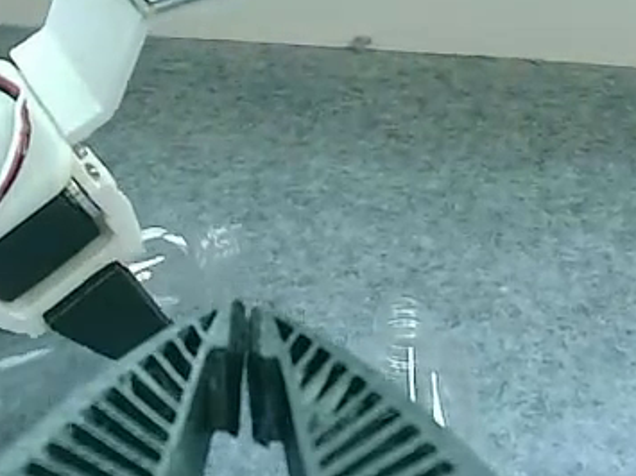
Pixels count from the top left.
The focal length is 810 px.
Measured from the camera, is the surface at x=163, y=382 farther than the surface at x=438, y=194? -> No
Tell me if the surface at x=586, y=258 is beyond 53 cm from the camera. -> No
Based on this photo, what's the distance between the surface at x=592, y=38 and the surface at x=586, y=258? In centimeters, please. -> About 17.6 cm
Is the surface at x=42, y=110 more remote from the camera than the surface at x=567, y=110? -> No
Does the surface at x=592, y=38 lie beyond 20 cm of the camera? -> Yes
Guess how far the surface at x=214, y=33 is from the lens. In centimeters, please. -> About 45.2 cm
